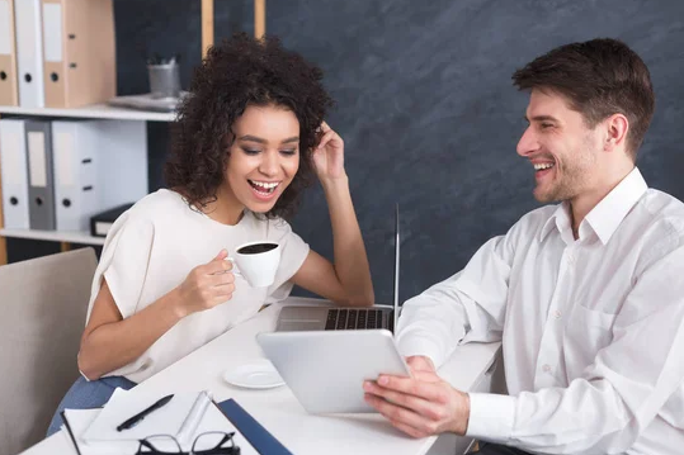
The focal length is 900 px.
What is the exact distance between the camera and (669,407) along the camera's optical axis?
1.52 m

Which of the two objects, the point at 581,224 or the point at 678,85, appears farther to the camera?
the point at 678,85

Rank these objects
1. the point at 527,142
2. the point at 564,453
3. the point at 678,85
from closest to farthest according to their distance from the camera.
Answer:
the point at 564,453 → the point at 527,142 → the point at 678,85

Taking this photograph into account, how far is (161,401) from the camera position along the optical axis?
1.39 m

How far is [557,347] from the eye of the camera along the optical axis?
5.43ft

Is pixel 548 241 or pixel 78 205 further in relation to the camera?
pixel 78 205

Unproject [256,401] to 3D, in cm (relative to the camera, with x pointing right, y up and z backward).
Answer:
(-14, -28, -147)

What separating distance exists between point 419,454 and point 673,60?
72.5 inches

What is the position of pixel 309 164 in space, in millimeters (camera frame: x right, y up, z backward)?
(-78, 151, -2137)

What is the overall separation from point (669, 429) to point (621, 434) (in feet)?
0.45

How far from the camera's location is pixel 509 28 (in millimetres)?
2834

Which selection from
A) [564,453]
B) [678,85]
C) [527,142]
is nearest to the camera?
[564,453]

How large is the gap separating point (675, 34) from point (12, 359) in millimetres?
2053

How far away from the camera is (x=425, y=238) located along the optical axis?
10.0ft

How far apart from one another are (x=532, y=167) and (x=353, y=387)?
65.5 inches

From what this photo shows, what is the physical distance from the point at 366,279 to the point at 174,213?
51 centimetres

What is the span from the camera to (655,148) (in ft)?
9.04

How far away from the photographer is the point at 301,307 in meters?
2.11

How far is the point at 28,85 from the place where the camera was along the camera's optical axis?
2983 millimetres

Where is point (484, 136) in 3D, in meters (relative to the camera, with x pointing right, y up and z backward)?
(0.46, 0.30, -2.92)

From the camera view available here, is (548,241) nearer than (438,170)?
Yes

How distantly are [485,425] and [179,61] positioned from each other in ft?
6.96

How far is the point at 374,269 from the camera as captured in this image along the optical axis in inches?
124
